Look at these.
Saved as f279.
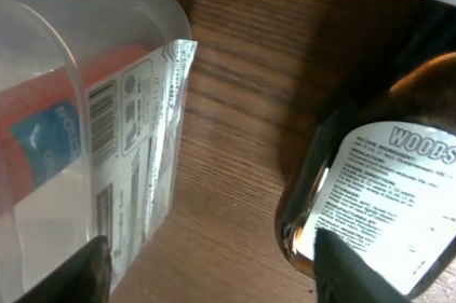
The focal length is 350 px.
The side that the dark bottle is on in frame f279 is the right.
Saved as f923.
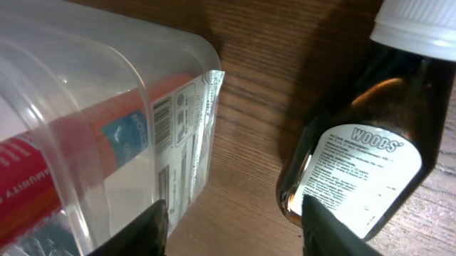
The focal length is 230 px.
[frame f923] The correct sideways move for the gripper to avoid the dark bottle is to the left.
